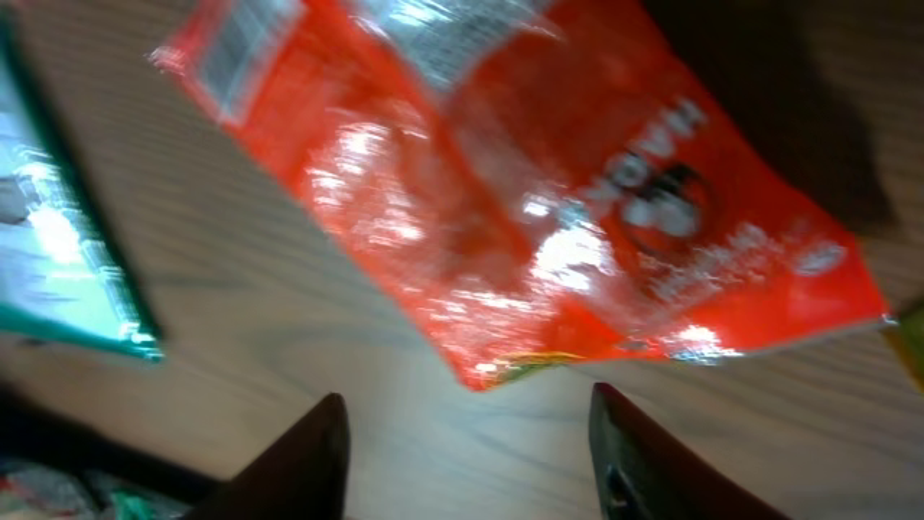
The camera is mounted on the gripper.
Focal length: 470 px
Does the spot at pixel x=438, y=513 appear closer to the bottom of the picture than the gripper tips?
Yes.
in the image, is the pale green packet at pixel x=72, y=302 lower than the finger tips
No.
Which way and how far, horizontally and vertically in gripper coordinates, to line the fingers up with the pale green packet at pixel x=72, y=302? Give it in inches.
The in-plane displacement from the gripper axis to the pale green packet at pixel x=72, y=302 amounts to 6.9 in left and 1.4 in down.
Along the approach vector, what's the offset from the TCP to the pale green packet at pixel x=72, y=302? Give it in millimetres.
Roughly 110 mm ahead of the tips.
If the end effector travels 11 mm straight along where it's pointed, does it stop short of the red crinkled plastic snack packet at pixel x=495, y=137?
yes
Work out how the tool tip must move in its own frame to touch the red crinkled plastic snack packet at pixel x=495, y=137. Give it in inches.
Move the gripper 0.3 in right, 2.1 in up and 1.0 in forward.
